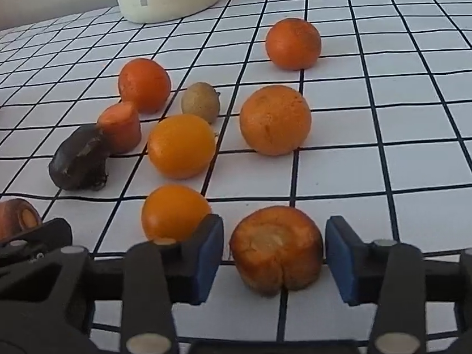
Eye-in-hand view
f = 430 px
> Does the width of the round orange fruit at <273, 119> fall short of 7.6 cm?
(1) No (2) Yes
2
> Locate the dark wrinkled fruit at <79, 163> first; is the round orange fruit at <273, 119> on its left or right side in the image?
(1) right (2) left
1
